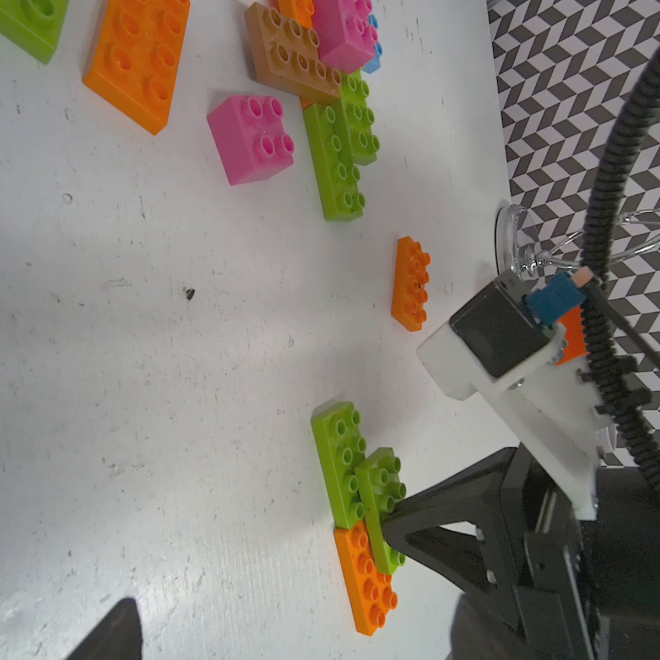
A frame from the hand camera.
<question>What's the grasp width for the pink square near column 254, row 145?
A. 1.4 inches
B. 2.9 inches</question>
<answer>A.</answer>
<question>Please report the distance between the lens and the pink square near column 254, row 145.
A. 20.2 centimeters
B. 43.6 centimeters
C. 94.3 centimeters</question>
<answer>A.</answer>
